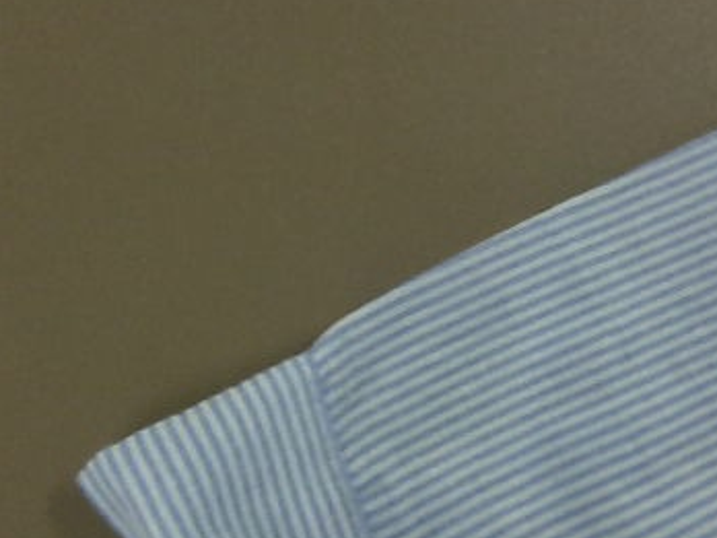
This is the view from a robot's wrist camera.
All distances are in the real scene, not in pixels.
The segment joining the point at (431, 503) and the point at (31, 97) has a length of 9.9 cm.
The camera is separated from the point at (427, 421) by 16.8 cm.
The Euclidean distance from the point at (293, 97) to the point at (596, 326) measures 6.9 cm.
